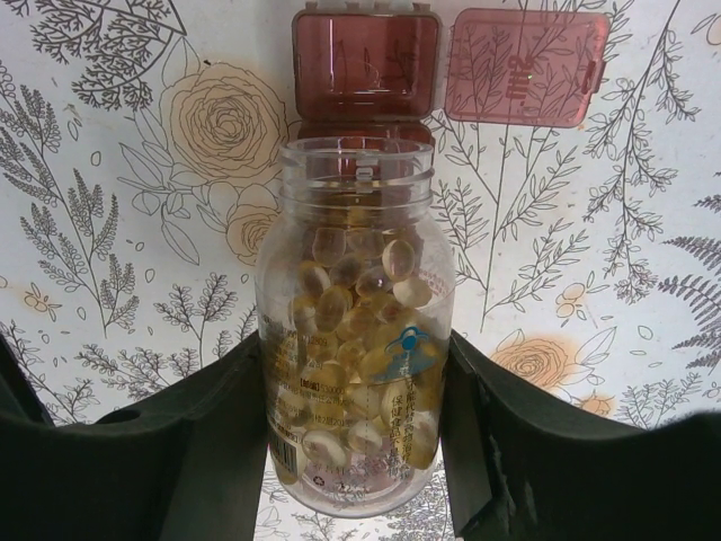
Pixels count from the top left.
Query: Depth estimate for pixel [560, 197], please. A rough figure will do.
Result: Around 165 millimeters.
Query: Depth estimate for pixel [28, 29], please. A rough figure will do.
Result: Around 125 millimeters.
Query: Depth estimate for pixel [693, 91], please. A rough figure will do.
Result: Around 146 millimeters.
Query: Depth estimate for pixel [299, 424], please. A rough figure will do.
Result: Around 107 millimeters.
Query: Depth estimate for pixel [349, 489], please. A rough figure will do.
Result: Around 111 millimeters.
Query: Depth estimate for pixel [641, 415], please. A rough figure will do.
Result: Around 243 millimeters.
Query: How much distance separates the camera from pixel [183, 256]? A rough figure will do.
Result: Pixel [183, 256] sits about 169 millimeters away.
